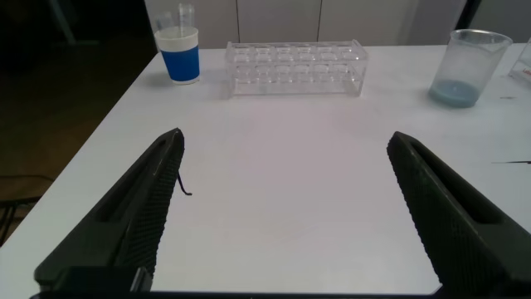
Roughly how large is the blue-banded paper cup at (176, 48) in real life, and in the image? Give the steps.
Real size ≈ 10.3 cm
Edge pixels: (176, 26), (178, 84)
Size in pixels = √((178 − 176)² + (84 − 26)²) = 58 px
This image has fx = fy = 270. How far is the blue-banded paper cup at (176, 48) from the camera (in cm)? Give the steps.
Depth = focal length × real size ÷ size in pixels = 270 × 10.3 ÷ 58 = 47.9 cm
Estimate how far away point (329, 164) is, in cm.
35.0
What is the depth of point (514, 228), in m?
0.07
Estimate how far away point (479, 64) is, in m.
0.40
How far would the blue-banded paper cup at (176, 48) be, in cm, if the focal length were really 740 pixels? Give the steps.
Depth = focal length × real size ÷ size in pixels = 740 × 10.3 ÷ 58 = 131.4 cm
